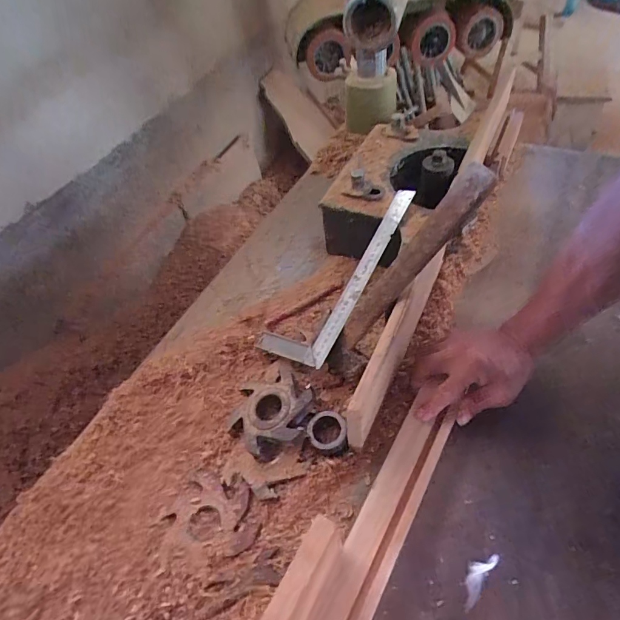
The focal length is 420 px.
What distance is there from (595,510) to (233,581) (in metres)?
0.390

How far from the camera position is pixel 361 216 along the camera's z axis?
2.026 ft

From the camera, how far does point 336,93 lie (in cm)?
170.3

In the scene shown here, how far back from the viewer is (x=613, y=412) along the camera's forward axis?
0.518 m

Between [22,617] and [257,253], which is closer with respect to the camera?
[22,617]

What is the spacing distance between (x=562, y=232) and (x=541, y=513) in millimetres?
459

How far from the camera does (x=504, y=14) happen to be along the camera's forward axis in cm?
106.8

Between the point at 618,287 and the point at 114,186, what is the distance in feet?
3.667

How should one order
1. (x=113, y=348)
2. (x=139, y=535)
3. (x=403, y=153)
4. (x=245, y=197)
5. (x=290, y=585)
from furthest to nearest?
1. (x=245, y=197)
2. (x=113, y=348)
3. (x=403, y=153)
4. (x=139, y=535)
5. (x=290, y=585)

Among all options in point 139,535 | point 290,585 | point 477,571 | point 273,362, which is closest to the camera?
point 290,585

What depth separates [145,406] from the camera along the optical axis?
0.574 m

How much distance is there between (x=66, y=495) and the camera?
1.660ft

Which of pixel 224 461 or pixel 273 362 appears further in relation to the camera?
pixel 273 362

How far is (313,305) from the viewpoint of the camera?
0.657 meters

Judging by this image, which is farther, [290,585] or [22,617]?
[22,617]

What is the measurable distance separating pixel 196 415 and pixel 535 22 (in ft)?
7.891

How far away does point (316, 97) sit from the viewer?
1500mm

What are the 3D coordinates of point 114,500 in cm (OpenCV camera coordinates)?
(-23.2, 22.6, 50.3)

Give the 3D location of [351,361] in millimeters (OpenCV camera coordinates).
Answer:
(52, 65, 534)

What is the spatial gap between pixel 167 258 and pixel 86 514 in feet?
3.088

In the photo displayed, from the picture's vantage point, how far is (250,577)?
43.7cm

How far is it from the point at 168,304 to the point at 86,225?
0.336 metres

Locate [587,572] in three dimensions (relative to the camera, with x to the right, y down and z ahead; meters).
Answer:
(0.273, 0.259, 0.417)
